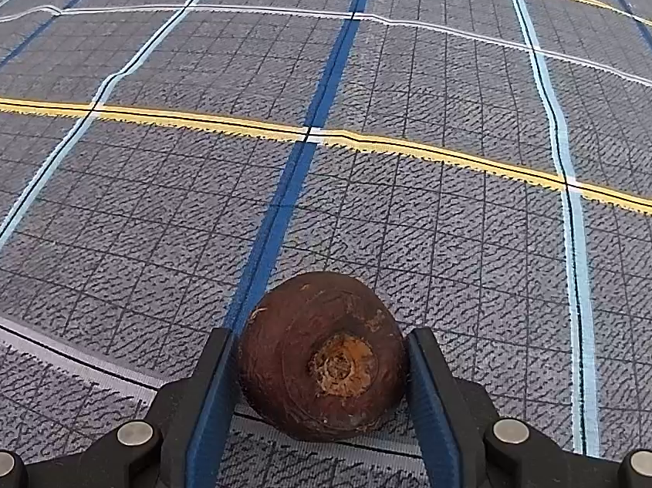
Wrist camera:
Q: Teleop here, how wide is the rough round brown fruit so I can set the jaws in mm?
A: About 38 millimeters
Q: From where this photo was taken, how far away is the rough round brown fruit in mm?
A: About 101 millimeters
